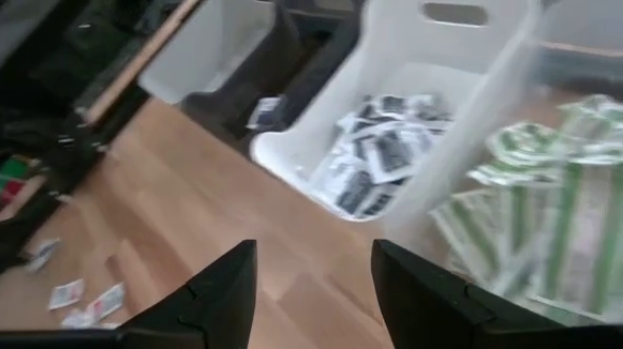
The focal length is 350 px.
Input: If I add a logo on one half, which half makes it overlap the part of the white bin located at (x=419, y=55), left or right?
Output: right
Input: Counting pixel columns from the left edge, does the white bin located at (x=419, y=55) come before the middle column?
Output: no
